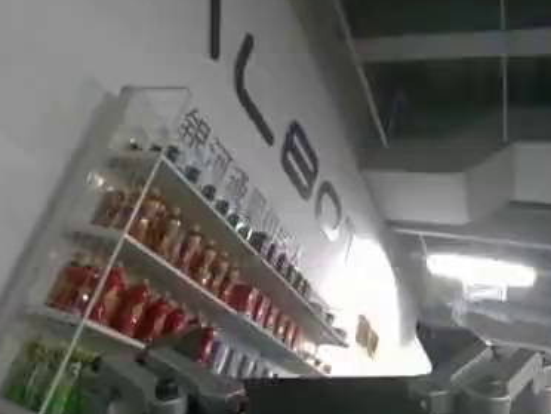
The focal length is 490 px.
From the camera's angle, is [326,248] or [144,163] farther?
[326,248]

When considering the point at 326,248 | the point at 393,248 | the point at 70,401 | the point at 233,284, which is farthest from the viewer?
the point at 393,248

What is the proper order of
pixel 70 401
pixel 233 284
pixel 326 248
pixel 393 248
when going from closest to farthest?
pixel 70 401
pixel 233 284
pixel 326 248
pixel 393 248

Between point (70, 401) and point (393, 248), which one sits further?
point (393, 248)

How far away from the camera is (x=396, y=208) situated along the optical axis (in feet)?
18.329

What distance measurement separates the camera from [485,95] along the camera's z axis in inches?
178.20

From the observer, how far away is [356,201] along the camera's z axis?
503.7 cm

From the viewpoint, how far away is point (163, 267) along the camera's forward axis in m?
1.936

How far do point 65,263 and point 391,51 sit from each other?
2.980 metres

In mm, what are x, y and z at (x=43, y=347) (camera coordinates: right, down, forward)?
(-814, 495, 1730)

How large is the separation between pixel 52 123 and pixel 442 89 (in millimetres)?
3828

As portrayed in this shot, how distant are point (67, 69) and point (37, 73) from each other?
134 mm

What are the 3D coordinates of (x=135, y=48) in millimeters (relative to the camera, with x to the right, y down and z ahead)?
(-612, -693, 2179)

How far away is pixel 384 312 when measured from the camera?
6413 mm

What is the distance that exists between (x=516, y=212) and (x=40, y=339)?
17.230 feet

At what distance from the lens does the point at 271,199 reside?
343.8 centimetres

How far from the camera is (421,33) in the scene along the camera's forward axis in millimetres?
3612

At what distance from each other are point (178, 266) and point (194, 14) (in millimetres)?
1302

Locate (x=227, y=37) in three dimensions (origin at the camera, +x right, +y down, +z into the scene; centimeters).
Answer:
(-26.9, -94.9, 279.3)

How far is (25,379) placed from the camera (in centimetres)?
170.2

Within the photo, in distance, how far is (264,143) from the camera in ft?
10.770

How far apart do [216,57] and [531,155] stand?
3201mm

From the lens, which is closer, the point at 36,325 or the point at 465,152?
the point at 36,325
